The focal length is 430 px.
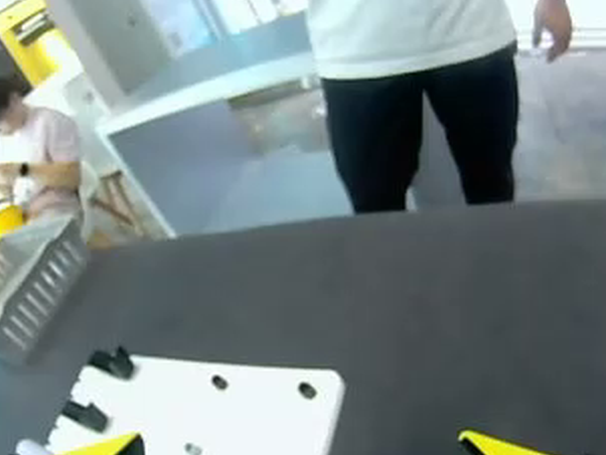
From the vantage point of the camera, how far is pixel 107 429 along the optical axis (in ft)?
1.093

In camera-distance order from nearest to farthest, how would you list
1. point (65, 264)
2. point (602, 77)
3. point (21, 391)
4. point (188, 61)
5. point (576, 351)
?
point (576, 351), point (21, 391), point (65, 264), point (188, 61), point (602, 77)

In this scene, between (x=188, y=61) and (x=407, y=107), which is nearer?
(x=407, y=107)

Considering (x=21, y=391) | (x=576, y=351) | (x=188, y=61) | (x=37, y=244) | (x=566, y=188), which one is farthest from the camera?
(x=188, y=61)

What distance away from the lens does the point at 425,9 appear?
58.4 centimetres

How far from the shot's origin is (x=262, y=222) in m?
1.878

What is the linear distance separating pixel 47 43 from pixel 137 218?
418.2 cm

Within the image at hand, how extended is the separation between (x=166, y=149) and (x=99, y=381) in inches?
64.49

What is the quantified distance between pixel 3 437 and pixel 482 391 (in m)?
0.537

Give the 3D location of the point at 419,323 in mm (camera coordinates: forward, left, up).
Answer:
(304, -87, -70)

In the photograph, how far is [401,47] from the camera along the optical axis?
2.075 feet

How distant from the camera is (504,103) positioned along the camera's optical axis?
69.1cm

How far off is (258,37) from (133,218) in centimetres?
130.9

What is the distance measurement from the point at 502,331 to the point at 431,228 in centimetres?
13.0

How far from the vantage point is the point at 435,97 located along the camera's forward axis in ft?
2.394

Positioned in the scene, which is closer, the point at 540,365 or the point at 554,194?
the point at 540,365

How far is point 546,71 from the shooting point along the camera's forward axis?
85.35 inches

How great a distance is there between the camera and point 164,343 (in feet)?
1.315

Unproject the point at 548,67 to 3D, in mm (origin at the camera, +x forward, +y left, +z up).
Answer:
(2207, -1487, 1058)

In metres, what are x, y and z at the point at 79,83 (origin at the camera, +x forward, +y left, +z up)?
(3.557, 2.131, 1.460)

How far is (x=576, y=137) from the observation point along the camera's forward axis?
1.596 m

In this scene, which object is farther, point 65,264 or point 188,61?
point 188,61

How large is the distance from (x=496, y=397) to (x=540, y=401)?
3.0 cm
